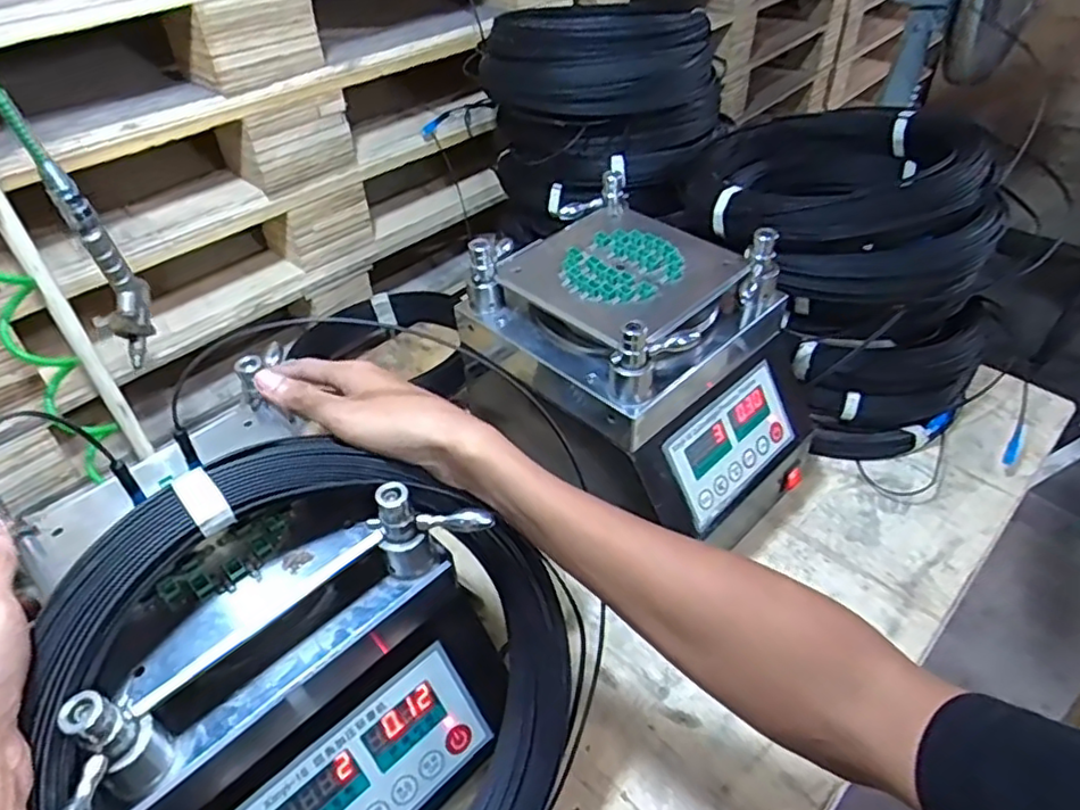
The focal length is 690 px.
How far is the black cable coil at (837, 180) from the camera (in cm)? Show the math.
Edge pixels: (686, 178), (992, 178)
Actual span ~ 34.0 cm
Span in pixels = 992 - 686 = 306 px
Distance from the camera = focal length * actual span / span in pixels = 690 * 34.0 / 306 = 76.7 cm
